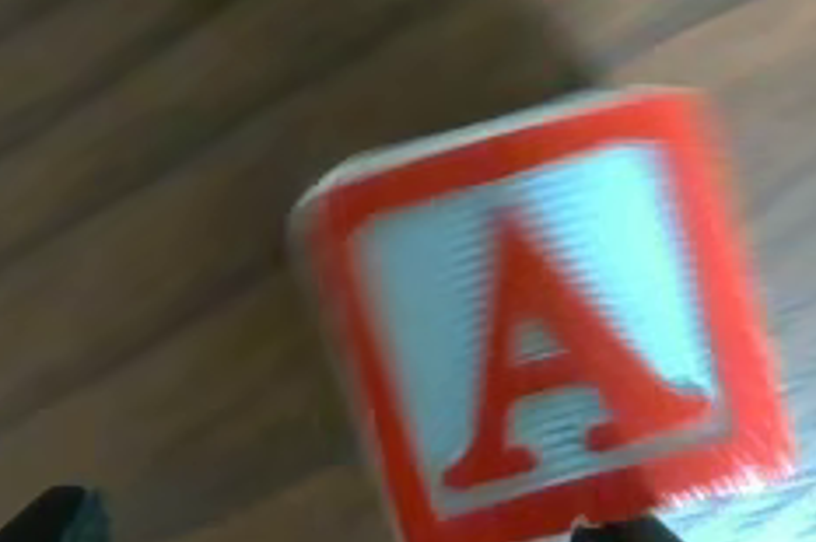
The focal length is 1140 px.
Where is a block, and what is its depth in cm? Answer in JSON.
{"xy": [516, 246], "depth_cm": 8.5}
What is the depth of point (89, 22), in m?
0.115
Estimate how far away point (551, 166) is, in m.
0.084
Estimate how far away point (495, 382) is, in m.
0.085
